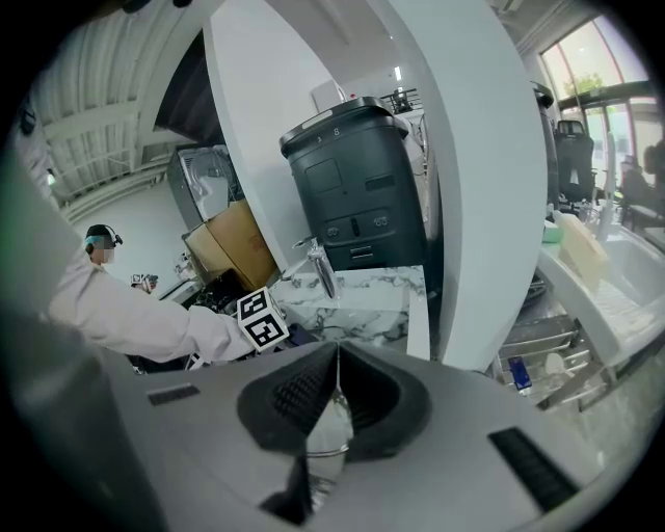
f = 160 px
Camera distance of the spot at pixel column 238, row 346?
224 millimeters.
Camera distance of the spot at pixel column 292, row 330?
314 millimeters.
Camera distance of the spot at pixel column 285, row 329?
259 millimeters.
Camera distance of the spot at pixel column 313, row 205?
716 millimeters.
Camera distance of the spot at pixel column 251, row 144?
639 millimeters.
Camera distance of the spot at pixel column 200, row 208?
1053 millimeters.
